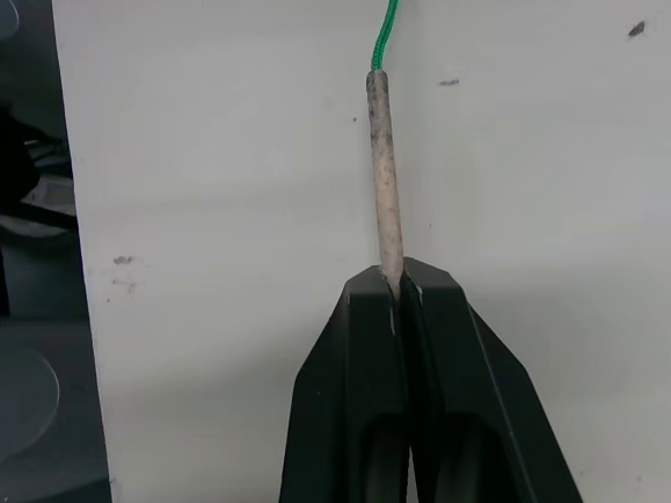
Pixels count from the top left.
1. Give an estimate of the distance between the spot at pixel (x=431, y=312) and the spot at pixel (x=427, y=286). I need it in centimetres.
0.6 centimetres
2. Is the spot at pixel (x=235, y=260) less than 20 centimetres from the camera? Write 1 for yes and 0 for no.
1
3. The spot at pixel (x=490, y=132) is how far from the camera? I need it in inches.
4.8 inches
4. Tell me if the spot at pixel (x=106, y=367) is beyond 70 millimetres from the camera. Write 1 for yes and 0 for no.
1
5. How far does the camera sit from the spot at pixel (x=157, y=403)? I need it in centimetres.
10.6 centimetres
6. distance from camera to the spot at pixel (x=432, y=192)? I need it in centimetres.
11.6 centimetres
